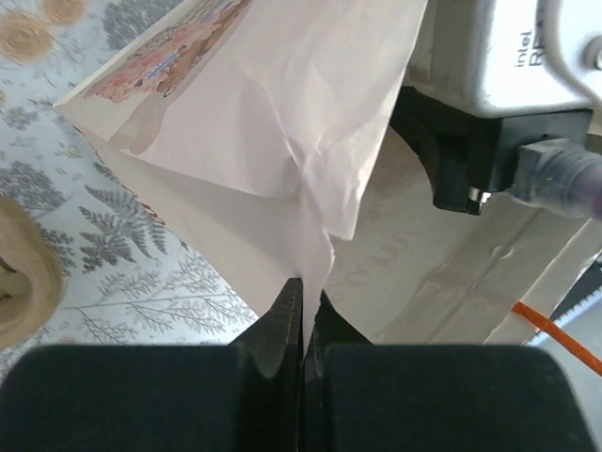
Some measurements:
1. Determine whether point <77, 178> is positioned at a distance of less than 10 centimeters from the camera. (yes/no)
No.
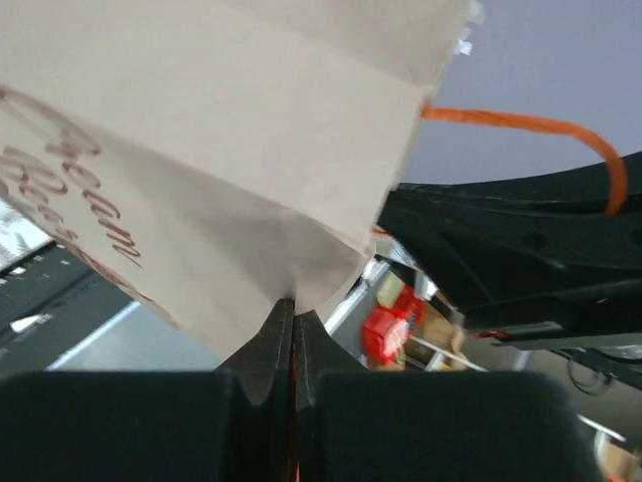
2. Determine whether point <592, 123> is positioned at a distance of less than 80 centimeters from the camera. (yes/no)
Yes.
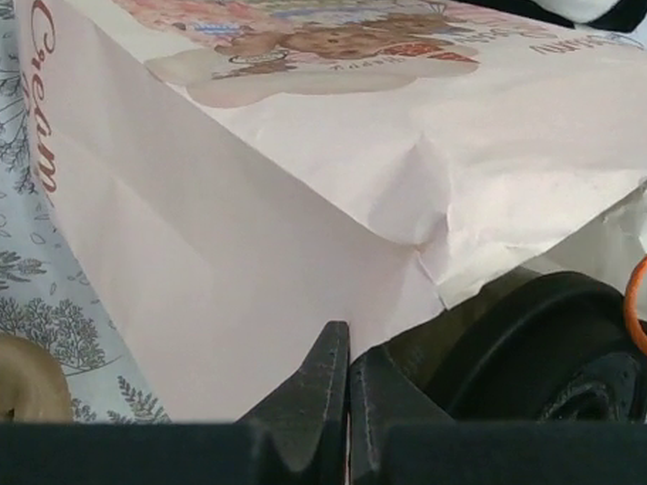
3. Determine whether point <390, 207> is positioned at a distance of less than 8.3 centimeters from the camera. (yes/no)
No.
